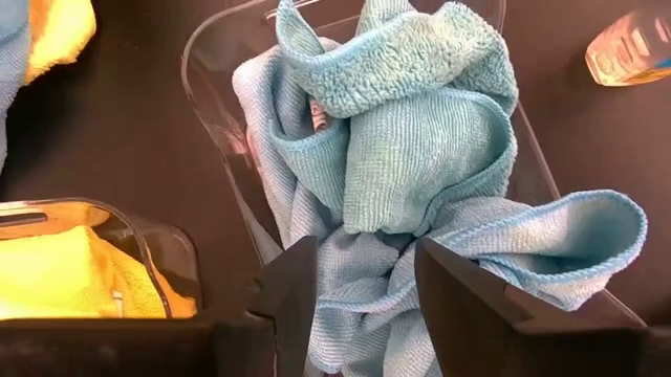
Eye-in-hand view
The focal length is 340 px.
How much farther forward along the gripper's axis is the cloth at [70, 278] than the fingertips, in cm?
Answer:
5.6
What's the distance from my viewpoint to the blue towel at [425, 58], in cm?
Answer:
13.7
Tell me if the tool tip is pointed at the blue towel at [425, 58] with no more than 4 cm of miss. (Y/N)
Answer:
N
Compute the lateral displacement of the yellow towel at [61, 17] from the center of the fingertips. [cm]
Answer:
20.3 left
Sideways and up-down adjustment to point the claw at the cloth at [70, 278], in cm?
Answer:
15.4 left, 5.2 down
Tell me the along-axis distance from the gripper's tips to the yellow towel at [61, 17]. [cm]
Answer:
16.6
